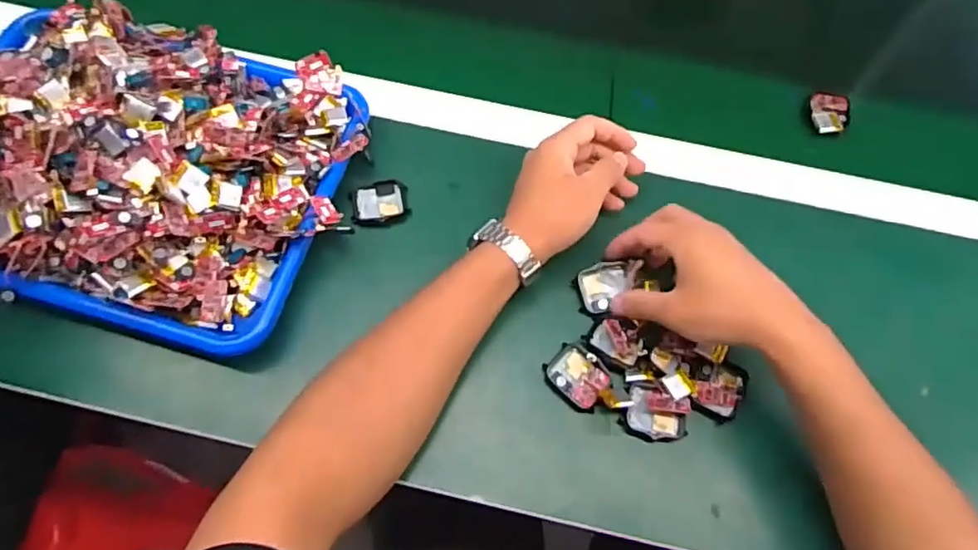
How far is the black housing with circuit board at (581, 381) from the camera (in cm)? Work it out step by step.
Opposite edges: (551, 358), (600, 401)
Real size ≈ 4.9 cm
Apparent size = √((600 - 551)² + (401 - 358)²) = 65 px
Focal length ≈ 610 px
Distance from the camera = focal length × real size / apparent size = 610 × 4.9 / 65 = 46.0 cm
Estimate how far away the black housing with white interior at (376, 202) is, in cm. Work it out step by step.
Opposite edges: (351, 202), (407, 202)
Real size ≈ 4.7 cm
Apparent size = 407 - 351 = 56 px
Distance from the camera = focal length × real size / apparent size = 610 × 4.7 / 56 = 51.2 cm
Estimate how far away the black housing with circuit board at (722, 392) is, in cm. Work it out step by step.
Opposite edges: (723, 362), (723, 422)
Real size ≈ 4.5 cm
Apparent size = 422 - 362 = 60 px
Distance from the camera = focal length × real size / apparent size = 610 × 4.5 / 60 = 45.8 cm
